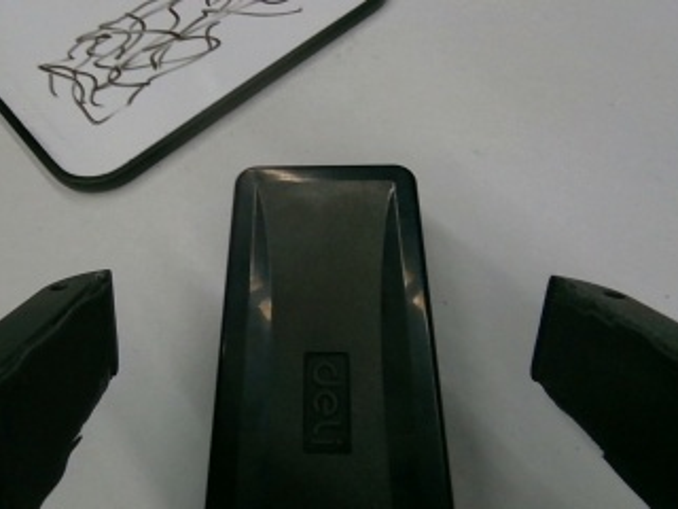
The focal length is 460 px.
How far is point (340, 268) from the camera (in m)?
0.112
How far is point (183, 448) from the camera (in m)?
0.121
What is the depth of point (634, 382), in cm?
6.9
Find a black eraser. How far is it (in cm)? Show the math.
Location: (327, 342)
Edge pixels: (221, 337), (433, 337)
Apparent size = 433 - 221 = 212 px
Real size ≈ 4.8 cm
Depth = focal length × real size / apparent size = 460 × 4.8 / 212 = 10.4 cm
